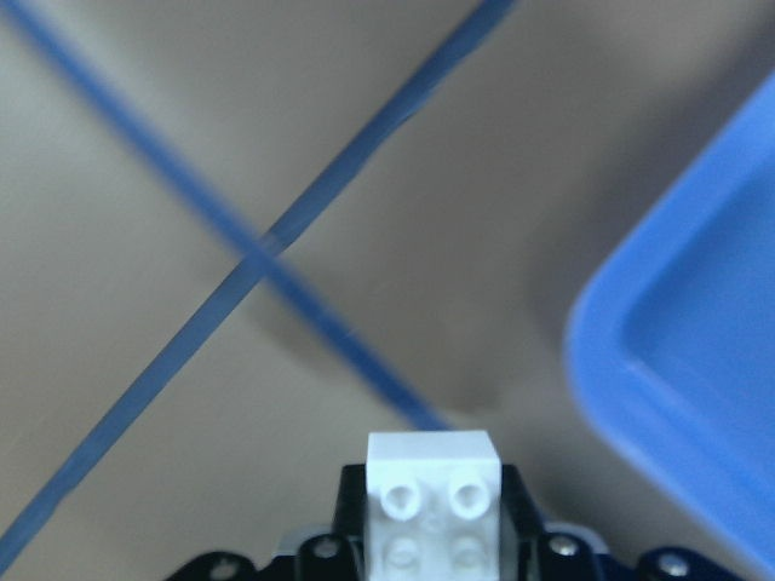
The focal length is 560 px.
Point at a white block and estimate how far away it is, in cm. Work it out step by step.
Location: (431, 481)
Endpoints: (368, 505), (499, 505)
Apparent size = 499 - 368 = 131 px
Physical size ≈ 3.3 cm
Distance from the camera = focal length · physical size / apparent size = 560 · 3.3 / 131 = 14.1 cm
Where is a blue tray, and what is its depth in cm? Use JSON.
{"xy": [671, 338], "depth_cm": 20.7}
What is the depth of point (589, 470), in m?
0.215
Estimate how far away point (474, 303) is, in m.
0.213
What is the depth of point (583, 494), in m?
0.215
